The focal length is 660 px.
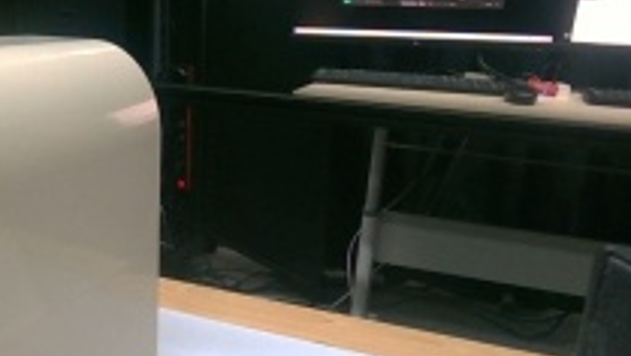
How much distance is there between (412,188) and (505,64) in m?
0.566

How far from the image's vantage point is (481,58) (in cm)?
170.3

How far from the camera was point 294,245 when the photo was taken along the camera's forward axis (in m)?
2.139

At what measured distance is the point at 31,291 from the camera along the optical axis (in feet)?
0.833

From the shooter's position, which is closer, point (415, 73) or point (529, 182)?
point (415, 73)

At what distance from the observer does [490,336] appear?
2067 millimetres

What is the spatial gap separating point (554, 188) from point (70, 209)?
2.036 metres

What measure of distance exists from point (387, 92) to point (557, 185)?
35.07 inches

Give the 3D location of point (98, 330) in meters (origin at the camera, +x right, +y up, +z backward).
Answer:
(-0.109, -0.076, -0.312)

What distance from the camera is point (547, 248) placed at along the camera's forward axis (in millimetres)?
1864

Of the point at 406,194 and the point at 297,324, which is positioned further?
the point at 406,194

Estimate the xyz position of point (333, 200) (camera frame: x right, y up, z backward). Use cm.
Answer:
(4.8, -7.2, -205.9)

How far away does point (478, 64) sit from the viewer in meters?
1.751

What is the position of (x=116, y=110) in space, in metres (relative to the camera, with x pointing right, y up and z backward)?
(-0.096, 0.033, -0.310)

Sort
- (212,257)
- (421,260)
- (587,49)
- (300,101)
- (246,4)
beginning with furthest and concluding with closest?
(212,257) > (246,4) > (421,260) > (587,49) > (300,101)

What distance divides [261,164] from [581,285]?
0.973 m

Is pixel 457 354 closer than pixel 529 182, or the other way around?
pixel 457 354

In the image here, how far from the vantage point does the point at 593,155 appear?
2.101 m

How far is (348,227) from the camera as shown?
215.8 cm

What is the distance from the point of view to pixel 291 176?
208.6 centimetres

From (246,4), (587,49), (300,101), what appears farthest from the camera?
(246,4)

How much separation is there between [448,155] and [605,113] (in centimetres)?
81.9

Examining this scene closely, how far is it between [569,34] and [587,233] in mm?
752
